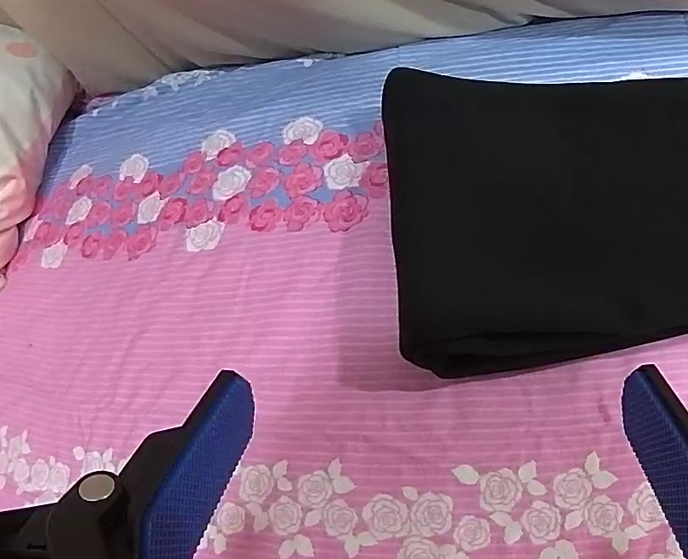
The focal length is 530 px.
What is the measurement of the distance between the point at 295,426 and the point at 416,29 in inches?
14.15

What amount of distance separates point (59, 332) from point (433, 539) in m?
0.36

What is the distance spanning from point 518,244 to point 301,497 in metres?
0.20

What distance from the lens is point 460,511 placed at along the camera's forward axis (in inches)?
10.44

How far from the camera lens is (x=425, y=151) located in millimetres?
340

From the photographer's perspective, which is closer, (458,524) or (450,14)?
(458,524)

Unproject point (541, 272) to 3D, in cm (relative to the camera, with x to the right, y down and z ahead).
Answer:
(10.7, -0.3, 27.5)

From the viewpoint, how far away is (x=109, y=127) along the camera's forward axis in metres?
0.58

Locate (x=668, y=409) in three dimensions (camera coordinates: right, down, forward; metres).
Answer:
(0.061, 0.027, 0.086)

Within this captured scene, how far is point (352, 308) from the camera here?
35.4cm

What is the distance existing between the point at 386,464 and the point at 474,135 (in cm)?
21.7

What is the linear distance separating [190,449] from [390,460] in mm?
221

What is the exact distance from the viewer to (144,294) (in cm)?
42.2

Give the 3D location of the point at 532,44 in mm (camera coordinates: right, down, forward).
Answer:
(166, -214, 424)

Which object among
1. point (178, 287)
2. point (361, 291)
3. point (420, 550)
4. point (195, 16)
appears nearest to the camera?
point (420, 550)

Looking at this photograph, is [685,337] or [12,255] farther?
[12,255]

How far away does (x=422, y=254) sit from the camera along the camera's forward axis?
29.6cm

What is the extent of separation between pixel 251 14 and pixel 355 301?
296 millimetres

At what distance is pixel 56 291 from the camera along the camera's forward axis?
1.528 ft

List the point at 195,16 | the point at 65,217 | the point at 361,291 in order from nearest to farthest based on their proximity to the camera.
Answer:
the point at 361,291 → the point at 195,16 → the point at 65,217

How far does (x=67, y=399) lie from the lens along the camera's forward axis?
393 millimetres

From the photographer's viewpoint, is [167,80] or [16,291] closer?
[16,291]

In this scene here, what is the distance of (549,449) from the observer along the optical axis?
10.46 inches
